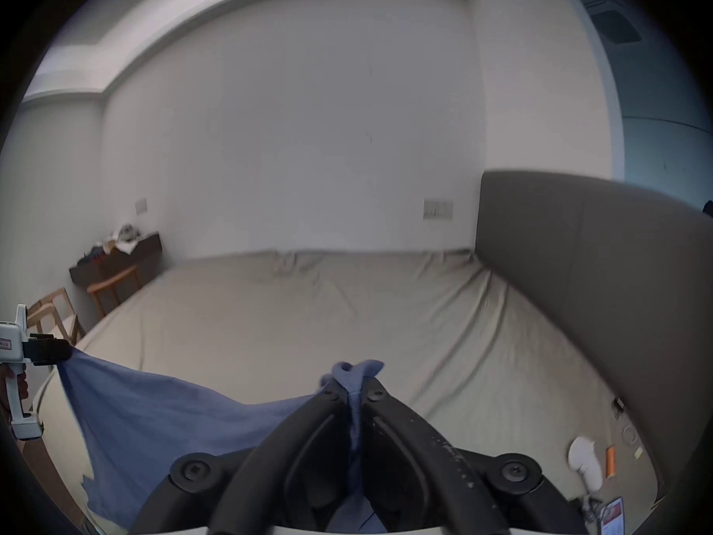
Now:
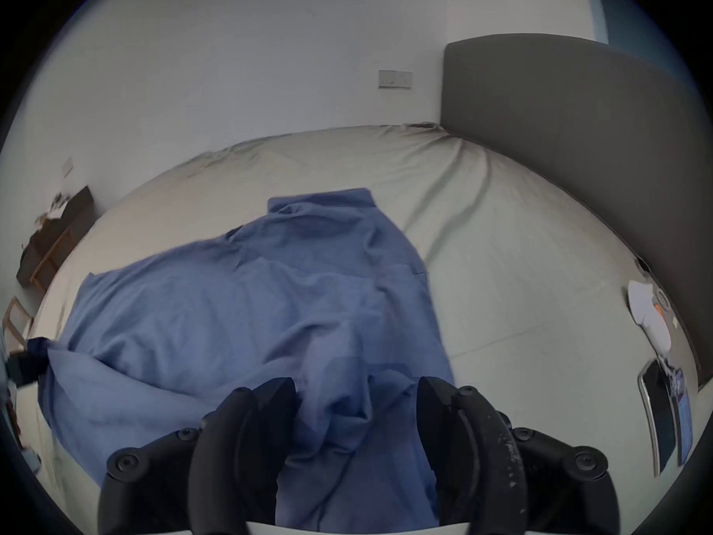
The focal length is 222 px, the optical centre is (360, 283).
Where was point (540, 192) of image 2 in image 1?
[537, 346]
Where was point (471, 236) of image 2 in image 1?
[455, 407]
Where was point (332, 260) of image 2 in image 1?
hidden
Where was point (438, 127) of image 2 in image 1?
[473, 256]
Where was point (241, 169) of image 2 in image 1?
[306, 297]
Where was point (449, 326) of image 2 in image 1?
hidden
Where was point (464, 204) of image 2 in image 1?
[462, 377]
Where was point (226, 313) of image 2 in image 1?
hidden
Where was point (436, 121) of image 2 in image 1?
[471, 246]
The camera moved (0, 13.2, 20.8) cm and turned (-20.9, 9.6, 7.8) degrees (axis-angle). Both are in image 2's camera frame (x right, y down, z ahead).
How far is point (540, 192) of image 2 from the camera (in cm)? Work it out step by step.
Same point in image 1: (537, 346)
Lens distortion: too large to triangulate
Depth ≈ 38.2 cm
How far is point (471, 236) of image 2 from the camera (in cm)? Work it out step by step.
Same point in image 1: (455, 407)
Lens distortion: too large to triangulate
Depth ≈ 25.8 cm
